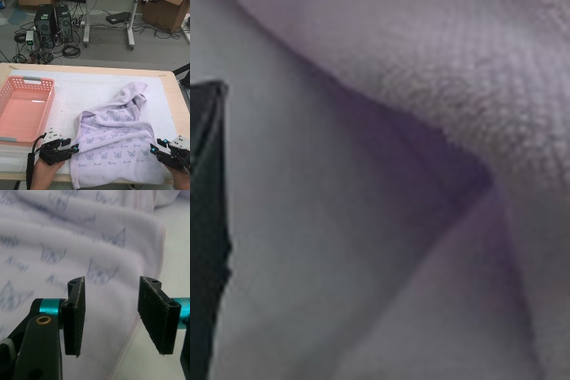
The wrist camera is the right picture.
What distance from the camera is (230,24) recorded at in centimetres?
14.1

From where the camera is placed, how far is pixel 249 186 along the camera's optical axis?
12.8 cm

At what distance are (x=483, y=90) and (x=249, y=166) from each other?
0.176 feet

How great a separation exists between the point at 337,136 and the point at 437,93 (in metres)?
0.050

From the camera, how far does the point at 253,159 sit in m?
0.131

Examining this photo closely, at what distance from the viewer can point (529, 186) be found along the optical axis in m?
0.085

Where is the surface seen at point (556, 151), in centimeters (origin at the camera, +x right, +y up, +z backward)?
(1.7, 0.4, -8.2)

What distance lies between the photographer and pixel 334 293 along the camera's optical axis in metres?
0.124

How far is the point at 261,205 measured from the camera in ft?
0.416

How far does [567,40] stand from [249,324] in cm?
6.0

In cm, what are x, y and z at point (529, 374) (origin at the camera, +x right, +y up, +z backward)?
(1.5, -1.8, -8.8)

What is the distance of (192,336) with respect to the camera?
77mm

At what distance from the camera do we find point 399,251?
0.434 ft

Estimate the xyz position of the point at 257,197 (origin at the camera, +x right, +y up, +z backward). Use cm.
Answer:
(-1.9, -0.1, -12.7)

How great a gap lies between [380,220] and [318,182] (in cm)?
1.1

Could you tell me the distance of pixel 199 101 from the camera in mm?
92
